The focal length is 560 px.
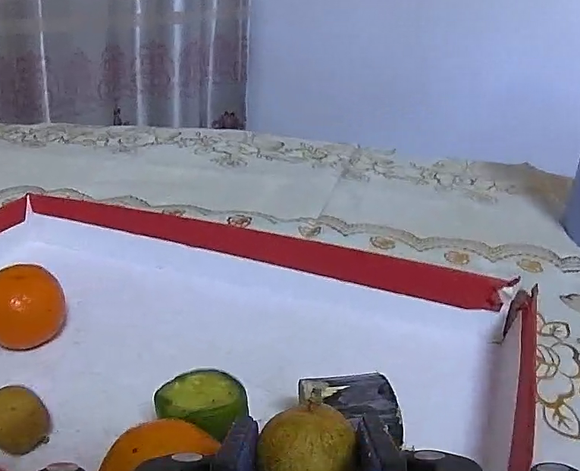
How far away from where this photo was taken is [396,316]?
0.284 meters

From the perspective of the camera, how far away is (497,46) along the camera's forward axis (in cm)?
98.5

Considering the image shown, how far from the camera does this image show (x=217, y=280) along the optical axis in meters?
0.315

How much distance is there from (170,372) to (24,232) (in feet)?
0.580

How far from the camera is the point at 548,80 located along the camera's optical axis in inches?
37.51

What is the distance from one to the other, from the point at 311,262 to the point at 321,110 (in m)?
1.002

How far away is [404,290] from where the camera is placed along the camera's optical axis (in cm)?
28.4

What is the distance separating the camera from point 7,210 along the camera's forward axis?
0.334 m

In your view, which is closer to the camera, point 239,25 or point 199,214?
point 199,214

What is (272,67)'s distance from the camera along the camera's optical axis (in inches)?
51.19

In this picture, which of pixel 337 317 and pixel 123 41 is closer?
pixel 337 317

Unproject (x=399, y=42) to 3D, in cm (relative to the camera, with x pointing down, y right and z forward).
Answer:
(-39.7, 21.9, 109.9)

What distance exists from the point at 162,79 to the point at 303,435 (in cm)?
121.6

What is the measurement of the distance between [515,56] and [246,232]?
2.854ft

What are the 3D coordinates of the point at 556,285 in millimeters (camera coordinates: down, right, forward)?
(30, 176, 346)

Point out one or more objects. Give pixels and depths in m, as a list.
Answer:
- small brown fruit (15,418): 0.181 m
- round yellow-brown fruit (307,453): 0.124 m
- red box (190,235): 0.319 m

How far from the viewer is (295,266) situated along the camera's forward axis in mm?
301

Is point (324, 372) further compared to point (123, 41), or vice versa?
point (123, 41)
